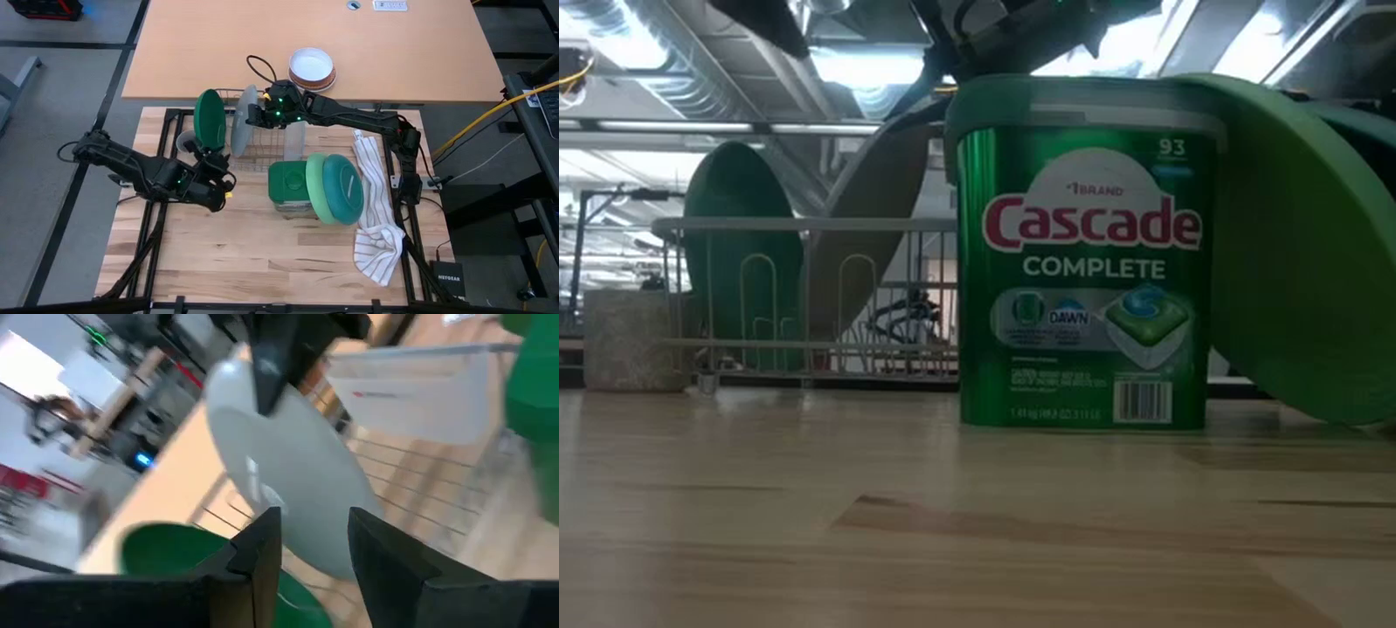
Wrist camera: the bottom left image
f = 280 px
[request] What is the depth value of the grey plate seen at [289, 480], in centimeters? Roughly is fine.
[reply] ~24 centimeters
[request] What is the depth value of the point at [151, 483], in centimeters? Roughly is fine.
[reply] ~105 centimeters
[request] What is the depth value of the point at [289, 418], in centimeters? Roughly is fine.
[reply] ~20 centimeters
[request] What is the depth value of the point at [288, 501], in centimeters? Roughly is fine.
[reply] ~26 centimeters
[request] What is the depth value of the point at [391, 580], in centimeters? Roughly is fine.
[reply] ~7 centimeters
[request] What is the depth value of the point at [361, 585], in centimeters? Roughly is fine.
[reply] ~9 centimeters
